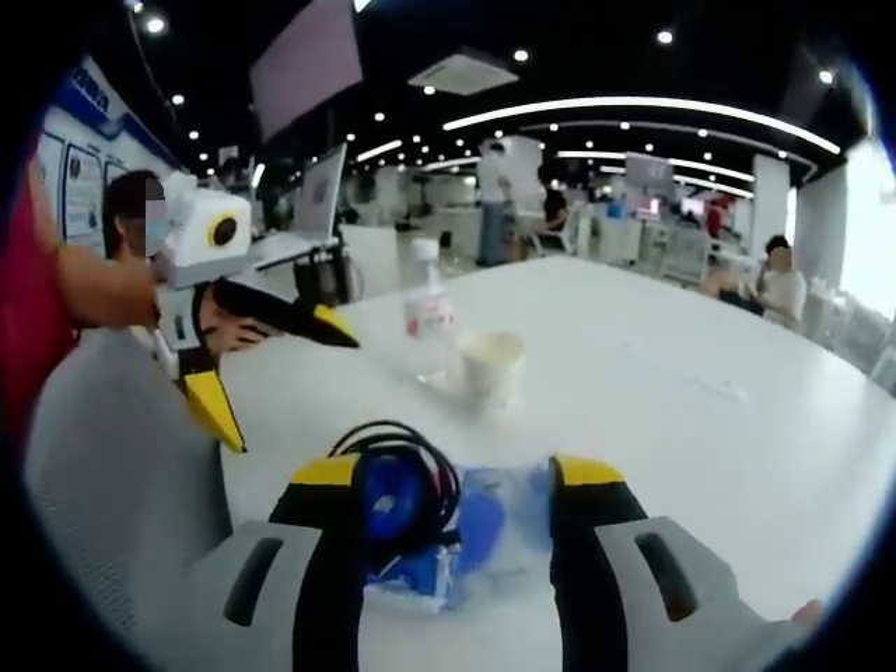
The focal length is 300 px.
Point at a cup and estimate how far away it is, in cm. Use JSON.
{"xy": [493, 356], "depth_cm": 29.5}
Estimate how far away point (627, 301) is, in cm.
65.4
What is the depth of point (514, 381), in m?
0.300
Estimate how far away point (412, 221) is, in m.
5.391
